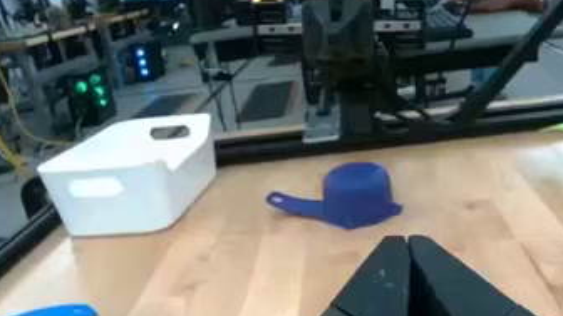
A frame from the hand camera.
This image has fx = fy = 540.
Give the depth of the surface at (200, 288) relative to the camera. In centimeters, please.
Maybe 48.7 cm.
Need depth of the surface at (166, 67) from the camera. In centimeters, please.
It's roughly 507.7 cm from the lens.
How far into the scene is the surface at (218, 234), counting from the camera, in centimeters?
Close to 58.2 cm.
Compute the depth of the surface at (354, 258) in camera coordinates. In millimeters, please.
I'd estimate 484 mm.
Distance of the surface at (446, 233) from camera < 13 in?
No
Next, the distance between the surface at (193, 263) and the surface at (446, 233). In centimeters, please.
Estimated: 24.3 cm.
